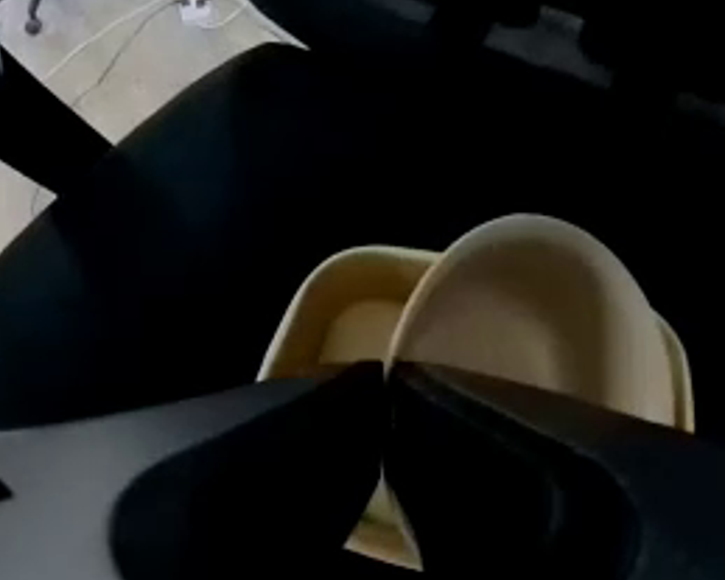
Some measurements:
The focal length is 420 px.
extra camera distance the surface at (188,138) compared to the surface at (592,71)	63 millimeters.
the surface at (169,15) distance to camera	1223 millimeters.
farther target (the surface at (191,60), the surface at (356,21))	The surface at (191,60).
the surface at (158,23) camera depth	1205 millimeters.
distance from camera to the surface at (214,43)	1135 millimeters.
dist the surface at (169,15) to the surface at (158,23)	57 millimeters.
